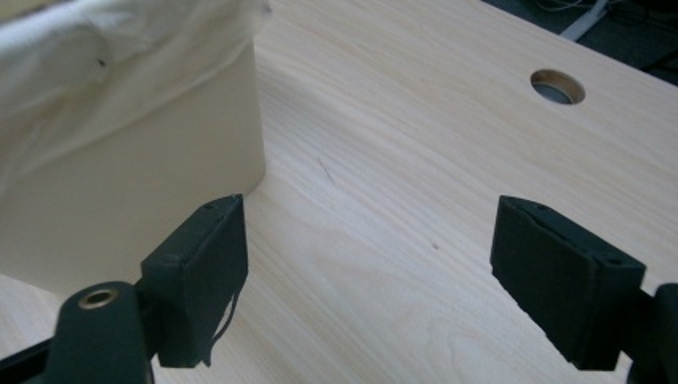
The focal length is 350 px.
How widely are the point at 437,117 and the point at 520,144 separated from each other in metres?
0.069

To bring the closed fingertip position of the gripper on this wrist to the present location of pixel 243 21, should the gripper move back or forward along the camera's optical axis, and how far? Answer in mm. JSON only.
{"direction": "forward", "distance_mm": 30}

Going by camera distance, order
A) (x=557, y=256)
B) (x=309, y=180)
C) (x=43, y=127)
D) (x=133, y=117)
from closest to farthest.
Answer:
1. (x=557, y=256)
2. (x=43, y=127)
3. (x=133, y=117)
4. (x=309, y=180)

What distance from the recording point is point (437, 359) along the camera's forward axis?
187 mm

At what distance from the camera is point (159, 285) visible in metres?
0.063

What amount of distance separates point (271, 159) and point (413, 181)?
105 mm

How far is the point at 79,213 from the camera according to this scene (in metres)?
0.136

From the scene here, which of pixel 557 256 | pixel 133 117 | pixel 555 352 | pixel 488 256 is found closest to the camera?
pixel 557 256

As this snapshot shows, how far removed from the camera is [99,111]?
0.374 ft

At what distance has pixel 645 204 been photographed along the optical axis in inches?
9.96

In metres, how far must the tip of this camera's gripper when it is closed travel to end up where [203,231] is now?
0.053

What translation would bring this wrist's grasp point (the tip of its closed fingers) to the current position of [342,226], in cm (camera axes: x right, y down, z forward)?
(-0.6, 1.6, 11.5)

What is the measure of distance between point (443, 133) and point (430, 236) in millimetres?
94

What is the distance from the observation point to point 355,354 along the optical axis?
0.186 meters

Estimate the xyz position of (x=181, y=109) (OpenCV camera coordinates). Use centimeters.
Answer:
(-6.6, -3.4, 14.5)

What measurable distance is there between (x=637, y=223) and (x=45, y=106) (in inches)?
13.06

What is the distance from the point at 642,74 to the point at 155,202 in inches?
17.37

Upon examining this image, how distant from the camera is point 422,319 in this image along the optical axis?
198mm

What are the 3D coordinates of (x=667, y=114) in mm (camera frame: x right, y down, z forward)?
(294, -69, 309)

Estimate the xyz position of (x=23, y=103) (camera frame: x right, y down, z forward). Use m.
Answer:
(-0.086, -0.024, 0.094)

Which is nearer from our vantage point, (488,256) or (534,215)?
(534,215)

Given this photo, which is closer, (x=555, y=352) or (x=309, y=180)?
(x=555, y=352)

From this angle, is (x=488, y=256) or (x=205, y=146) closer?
(x=205, y=146)

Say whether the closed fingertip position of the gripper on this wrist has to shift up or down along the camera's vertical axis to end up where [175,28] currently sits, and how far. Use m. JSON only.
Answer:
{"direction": "up", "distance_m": 0.062}

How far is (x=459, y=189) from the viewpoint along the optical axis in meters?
0.249

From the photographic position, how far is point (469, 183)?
0.253 meters

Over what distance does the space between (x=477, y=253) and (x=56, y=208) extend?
21.8 centimetres
